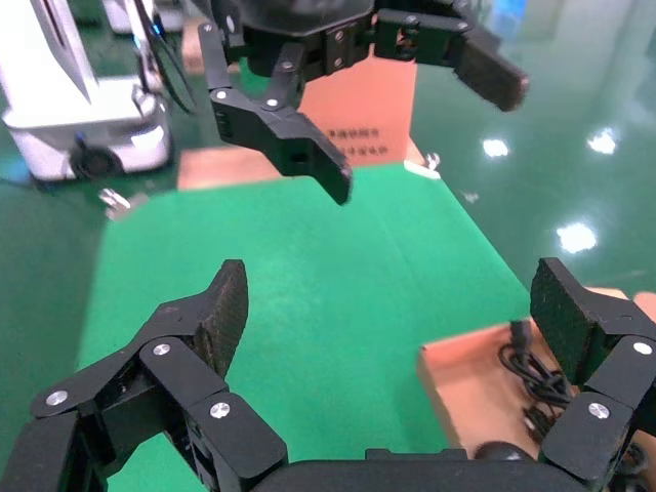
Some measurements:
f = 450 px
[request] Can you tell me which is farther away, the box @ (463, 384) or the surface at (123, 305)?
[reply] the surface at (123, 305)
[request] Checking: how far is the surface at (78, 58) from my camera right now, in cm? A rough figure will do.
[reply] 194 cm or so.
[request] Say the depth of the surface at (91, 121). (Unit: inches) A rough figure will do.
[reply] Looks like 77 in.
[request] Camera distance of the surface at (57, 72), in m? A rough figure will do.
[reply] It's about 1.90 m away.
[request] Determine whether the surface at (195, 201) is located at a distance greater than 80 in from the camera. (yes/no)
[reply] no
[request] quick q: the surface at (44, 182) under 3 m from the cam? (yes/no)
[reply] yes
